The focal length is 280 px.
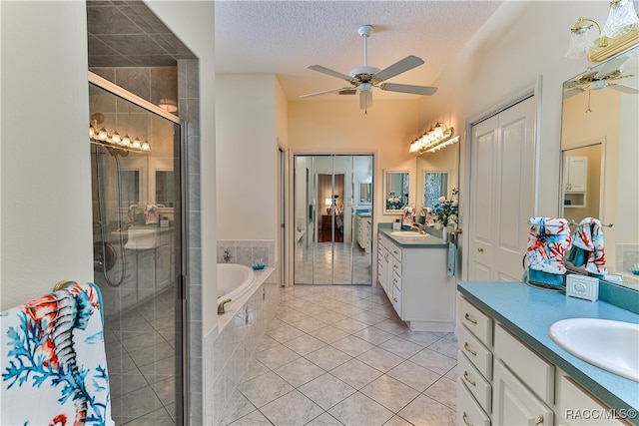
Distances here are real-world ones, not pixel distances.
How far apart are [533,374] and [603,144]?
1.09 meters

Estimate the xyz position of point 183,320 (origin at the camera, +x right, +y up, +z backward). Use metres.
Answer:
(-0.74, -0.59, -1.56)

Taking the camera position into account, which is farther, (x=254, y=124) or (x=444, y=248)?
(x=254, y=124)

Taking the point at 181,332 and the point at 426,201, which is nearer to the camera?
the point at 181,332

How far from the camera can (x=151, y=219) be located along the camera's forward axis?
1466mm

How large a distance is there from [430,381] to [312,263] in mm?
2652

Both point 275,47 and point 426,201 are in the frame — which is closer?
point 275,47

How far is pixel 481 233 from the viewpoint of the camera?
2.49m

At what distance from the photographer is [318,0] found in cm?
211

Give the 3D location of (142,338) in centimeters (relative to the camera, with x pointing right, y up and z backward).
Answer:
(-90, -64, -145)

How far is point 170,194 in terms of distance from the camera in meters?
1.51

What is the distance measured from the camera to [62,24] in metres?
0.73

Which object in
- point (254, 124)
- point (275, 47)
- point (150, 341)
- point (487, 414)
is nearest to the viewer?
point (487, 414)

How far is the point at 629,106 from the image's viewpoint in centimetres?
119

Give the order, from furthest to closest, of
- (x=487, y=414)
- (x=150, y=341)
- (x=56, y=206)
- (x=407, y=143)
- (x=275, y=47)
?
(x=407, y=143) > (x=275, y=47) > (x=150, y=341) > (x=487, y=414) > (x=56, y=206)

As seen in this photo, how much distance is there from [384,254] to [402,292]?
0.92 meters

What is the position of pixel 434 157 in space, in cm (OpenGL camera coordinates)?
(148, 72, -365)

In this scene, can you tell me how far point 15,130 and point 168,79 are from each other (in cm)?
114

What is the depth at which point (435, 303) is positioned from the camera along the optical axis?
2924 mm

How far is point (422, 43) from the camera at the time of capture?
107 inches

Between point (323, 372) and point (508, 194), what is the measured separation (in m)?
1.95

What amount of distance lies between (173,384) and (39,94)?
151 centimetres

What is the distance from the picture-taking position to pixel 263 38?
2637mm
